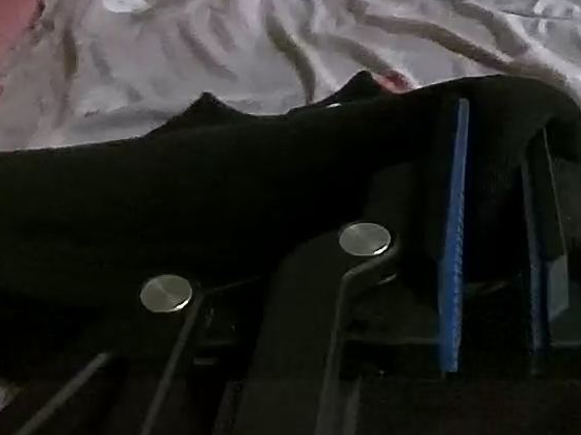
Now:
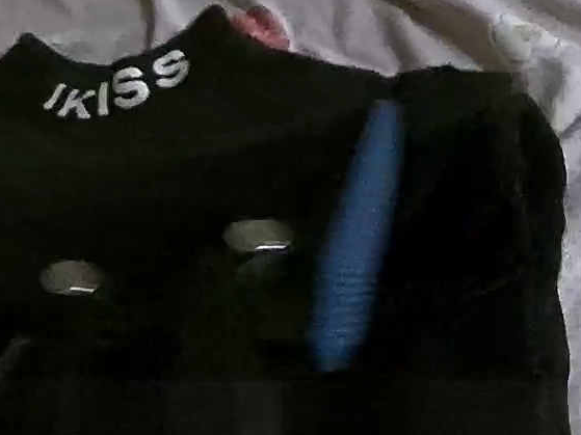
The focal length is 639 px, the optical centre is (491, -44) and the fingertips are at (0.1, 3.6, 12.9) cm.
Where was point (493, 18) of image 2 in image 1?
[567, 76]
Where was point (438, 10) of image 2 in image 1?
[528, 72]
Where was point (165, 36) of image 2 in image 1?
[323, 95]
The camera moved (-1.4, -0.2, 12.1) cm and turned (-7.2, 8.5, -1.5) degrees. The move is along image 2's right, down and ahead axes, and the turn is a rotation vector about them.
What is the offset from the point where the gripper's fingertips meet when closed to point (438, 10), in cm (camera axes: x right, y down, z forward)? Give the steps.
Same point in image 1: (528, 72)
Lens distortion: too large to triangulate
Estimated depth ≈ 29.9 cm
Right of the camera = (x - centre x) · depth / focal length = (438 - 491) · 29.9 / 639 = -2.5 cm
Down from the camera = (y - centre y) · depth / focal length = (10 - (-44)) · 29.9 / 639 = 2.5 cm
From the fingertips = (right, down, depth) - fingertips = (-2.5, 2.5, 29.9) - (0.1, 3.6, 12.9) = (-2.6, -1.1, 17.0) cm
If I closed now, would that point be between the fingertips? no
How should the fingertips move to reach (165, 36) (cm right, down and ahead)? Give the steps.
Same point in image 1: (323, 95)
Lens distortion: too large to triangulate
Estimated depth ≈ 30.5 cm
Right of the camera ≈ -17.2 cm
Down from the camera ≈ 4.2 cm
From the fingertips = (right, down, depth) - fingertips = (-17.2, 4.2, 30.5) - (0.1, 3.6, 12.9) = (-17.3, 0.6, 17.6) cm
If I closed now, would that point be between the fingertips? no
